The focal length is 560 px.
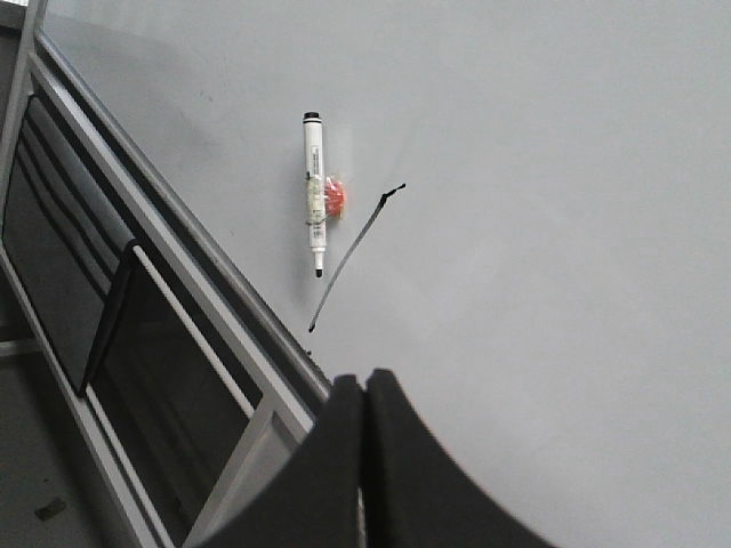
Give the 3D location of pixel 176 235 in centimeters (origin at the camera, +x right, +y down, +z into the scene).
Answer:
(-22.5, -3.1, 65.2)

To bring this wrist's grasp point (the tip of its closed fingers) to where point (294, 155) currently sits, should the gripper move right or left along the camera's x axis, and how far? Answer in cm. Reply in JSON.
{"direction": "left", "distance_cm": 7.0}

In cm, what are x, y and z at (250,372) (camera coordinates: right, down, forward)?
(-12.0, 11.2, 56.5)

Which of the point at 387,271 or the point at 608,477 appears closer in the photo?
the point at 608,477

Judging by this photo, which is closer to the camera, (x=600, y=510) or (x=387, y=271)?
(x=600, y=510)

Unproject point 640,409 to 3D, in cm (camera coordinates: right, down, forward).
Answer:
(15.9, 8.7, 33.1)

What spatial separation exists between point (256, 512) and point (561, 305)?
32.1 centimetres

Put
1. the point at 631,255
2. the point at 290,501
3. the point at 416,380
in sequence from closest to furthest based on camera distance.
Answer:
the point at 290,501 → the point at 631,255 → the point at 416,380

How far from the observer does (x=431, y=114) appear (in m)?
0.413

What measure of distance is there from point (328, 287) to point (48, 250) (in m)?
0.602

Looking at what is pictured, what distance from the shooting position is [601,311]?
34.2 cm

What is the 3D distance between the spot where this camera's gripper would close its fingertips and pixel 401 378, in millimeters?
336

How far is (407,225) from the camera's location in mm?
433

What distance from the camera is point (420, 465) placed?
3.10 inches

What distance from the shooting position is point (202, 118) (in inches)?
23.42

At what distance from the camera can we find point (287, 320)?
532 mm

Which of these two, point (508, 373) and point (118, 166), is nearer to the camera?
point (508, 373)

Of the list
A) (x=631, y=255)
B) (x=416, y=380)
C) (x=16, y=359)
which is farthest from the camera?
(x=16, y=359)

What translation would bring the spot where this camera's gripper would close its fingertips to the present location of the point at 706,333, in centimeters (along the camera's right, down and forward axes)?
(18.2, 0.7, 18.9)

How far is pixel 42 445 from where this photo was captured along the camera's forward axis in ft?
3.876

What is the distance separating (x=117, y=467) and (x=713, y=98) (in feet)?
2.626

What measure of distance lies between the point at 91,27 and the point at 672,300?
76.2 centimetres

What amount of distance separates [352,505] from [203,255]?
57.2 centimetres

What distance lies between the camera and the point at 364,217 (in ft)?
1.512

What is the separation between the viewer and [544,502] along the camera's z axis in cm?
37.6

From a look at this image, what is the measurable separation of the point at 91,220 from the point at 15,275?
1.096 feet

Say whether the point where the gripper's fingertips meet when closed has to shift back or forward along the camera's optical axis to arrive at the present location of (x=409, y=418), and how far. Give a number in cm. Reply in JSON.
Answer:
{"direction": "back", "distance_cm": 2.5}
